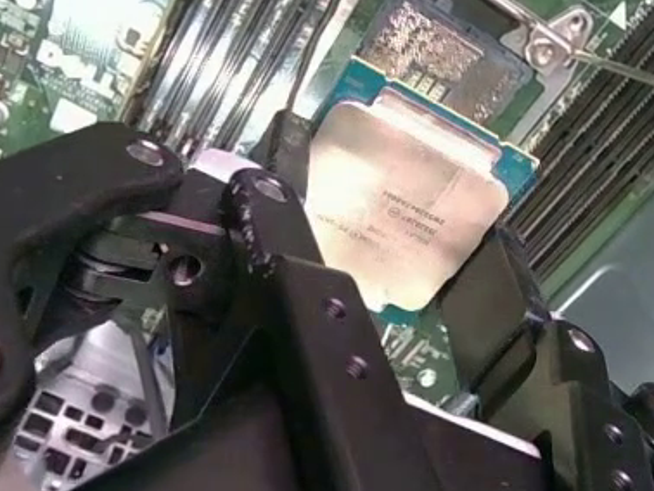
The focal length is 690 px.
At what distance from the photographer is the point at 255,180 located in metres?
0.114

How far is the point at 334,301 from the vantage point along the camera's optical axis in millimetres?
88

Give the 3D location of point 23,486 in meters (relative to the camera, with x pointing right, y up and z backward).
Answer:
(-0.028, -0.022, -0.064)

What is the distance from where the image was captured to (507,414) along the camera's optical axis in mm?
113

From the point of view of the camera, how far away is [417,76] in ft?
0.715

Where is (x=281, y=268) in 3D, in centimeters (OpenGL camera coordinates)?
(-0.6, -0.3, -8.9)

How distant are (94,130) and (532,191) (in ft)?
0.573

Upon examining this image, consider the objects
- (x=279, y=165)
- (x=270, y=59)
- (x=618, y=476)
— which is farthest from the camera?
(x=270, y=59)

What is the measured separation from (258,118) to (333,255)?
3.79 inches

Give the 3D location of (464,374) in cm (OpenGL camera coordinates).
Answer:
(2.7, -2.5, -13.4)

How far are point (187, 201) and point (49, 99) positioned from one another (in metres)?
0.150

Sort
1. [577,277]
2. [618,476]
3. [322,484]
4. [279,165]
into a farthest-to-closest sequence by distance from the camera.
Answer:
[577,277]
[279,165]
[618,476]
[322,484]

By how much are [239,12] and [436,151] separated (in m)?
0.105

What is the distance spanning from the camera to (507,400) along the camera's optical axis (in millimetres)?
116

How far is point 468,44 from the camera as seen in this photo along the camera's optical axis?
0.697 feet

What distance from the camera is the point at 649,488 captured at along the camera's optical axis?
0.282ft

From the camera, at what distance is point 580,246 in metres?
0.252

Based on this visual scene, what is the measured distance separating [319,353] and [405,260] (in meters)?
0.077

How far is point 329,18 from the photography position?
8.36 inches

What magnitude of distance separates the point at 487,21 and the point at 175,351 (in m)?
0.153

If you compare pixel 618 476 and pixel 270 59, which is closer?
pixel 618 476

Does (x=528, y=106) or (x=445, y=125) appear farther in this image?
(x=528, y=106)
